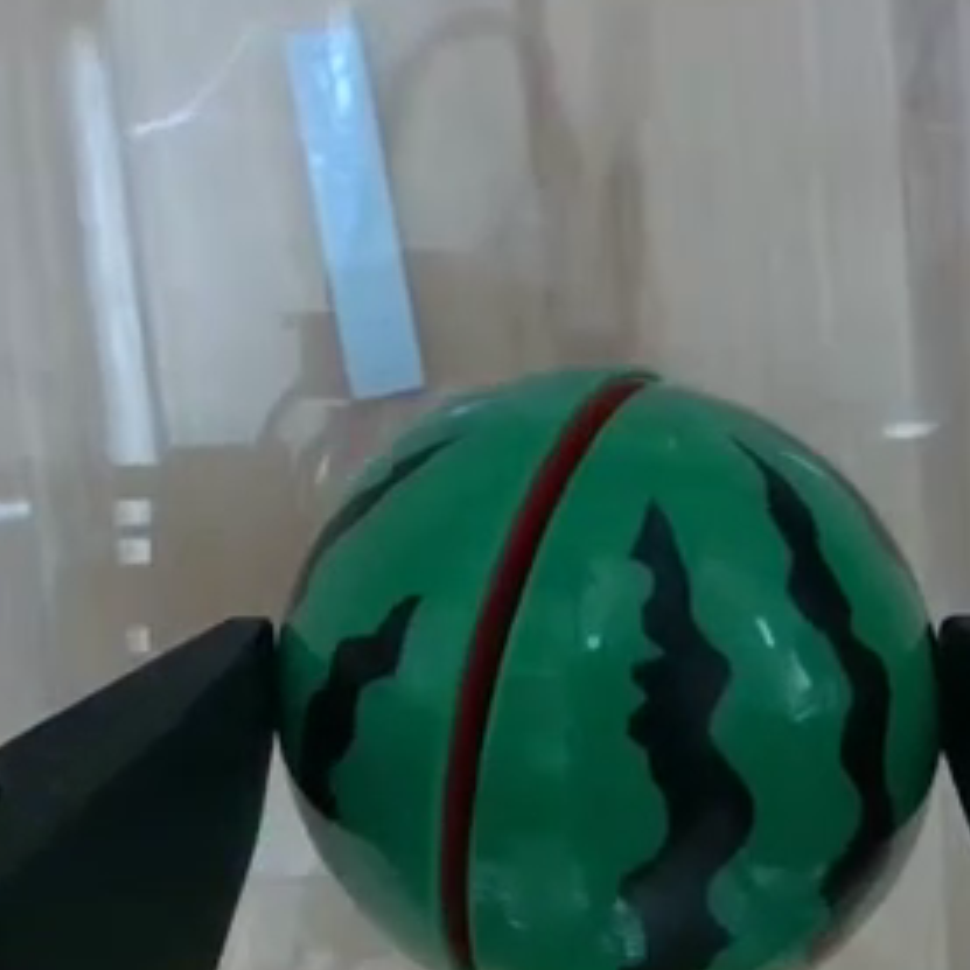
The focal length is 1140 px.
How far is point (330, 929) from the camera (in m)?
0.148
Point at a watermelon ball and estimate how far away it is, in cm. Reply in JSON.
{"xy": [611, 702], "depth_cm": 8.6}
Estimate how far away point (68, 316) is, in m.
0.137
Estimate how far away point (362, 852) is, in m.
0.094
